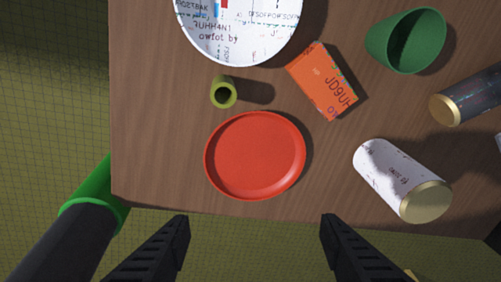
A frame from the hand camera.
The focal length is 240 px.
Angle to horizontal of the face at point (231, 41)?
43 degrees.
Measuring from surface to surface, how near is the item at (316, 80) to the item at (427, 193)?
8.3 centimetres.
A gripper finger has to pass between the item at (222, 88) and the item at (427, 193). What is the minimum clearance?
21.7 centimetres.
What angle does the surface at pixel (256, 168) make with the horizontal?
0 degrees.
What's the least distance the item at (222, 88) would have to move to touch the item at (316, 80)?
6.9 centimetres.
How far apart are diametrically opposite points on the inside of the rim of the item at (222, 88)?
2.1 centimetres.
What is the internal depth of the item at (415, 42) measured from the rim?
5.9 centimetres.
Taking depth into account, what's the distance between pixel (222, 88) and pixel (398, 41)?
23.6 centimetres.
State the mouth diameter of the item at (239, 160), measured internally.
14.7 centimetres.
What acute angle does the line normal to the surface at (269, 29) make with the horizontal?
46 degrees.
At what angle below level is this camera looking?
63 degrees.
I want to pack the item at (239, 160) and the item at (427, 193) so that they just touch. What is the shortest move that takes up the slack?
8.5 centimetres.
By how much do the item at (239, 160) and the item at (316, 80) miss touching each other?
3.9 centimetres.
